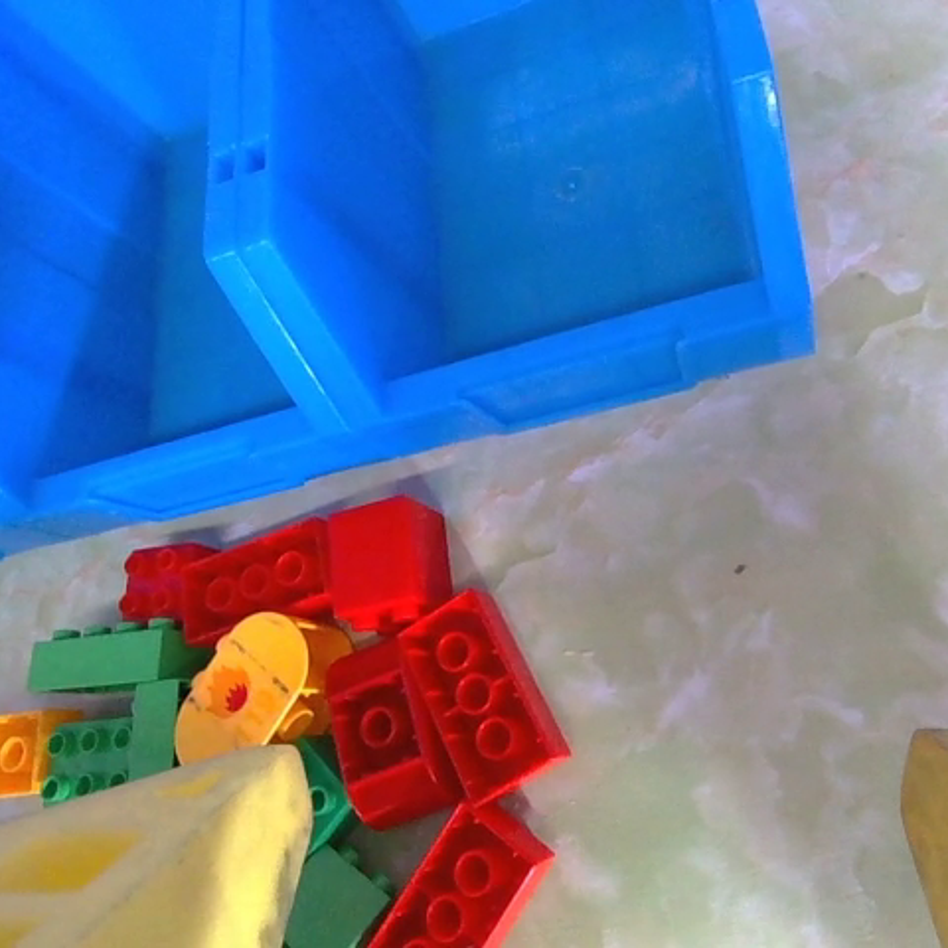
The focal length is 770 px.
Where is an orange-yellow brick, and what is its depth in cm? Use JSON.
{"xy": [12, 765], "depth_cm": 30.4}
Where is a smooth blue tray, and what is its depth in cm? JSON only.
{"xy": [279, 241], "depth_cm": 21.9}
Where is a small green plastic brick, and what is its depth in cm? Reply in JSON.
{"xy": [85, 749], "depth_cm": 29.2}
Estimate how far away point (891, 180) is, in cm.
28.7
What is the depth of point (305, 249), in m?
0.231
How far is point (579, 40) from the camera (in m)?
0.347
